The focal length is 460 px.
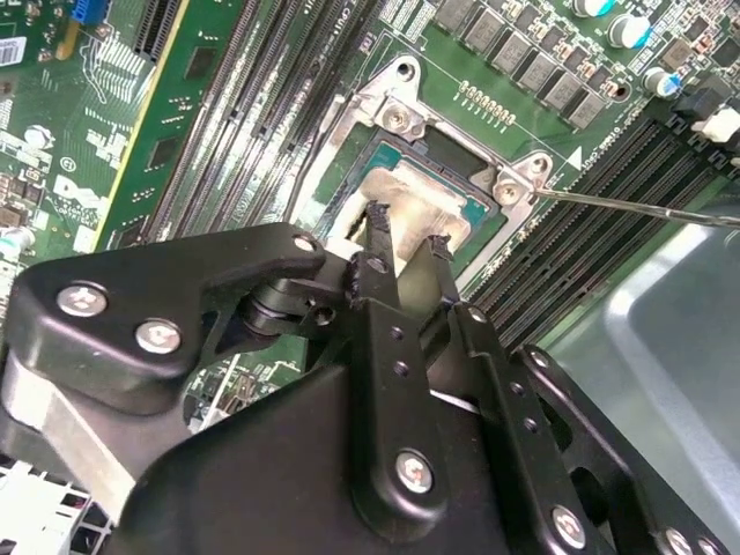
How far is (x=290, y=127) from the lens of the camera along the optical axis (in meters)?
0.150

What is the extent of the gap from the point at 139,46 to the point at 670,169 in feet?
0.566

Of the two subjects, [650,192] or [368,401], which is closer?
[368,401]

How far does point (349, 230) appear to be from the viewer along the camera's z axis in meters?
0.165

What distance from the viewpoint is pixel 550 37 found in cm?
13.5

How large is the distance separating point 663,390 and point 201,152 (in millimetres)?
174

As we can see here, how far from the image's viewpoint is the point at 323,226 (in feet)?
0.547

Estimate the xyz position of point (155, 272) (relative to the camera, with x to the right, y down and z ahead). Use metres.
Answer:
(-0.036, -0.001, 0.077)

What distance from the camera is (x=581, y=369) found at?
0.604 feet

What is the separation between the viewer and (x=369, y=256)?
0.120 m

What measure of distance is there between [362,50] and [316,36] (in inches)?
0.56

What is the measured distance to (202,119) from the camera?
0.146m

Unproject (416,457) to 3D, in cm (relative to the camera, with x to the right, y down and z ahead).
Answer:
(0.7, 2.6, 6.5)

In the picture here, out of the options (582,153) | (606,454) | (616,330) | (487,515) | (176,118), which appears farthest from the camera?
(616,330)

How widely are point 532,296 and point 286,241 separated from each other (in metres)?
0.116

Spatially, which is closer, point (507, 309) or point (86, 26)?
point (86, 26)

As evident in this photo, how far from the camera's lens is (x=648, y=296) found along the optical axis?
177mm

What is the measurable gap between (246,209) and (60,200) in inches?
2.71

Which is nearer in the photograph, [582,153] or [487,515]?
[487,515]

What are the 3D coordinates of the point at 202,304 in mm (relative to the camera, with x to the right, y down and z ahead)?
(-29, 5, 80)

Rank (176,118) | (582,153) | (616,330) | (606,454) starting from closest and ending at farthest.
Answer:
(606,454) → (176,118) → (582,153) → (616,330)

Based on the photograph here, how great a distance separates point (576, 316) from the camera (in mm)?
192

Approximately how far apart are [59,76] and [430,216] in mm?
127
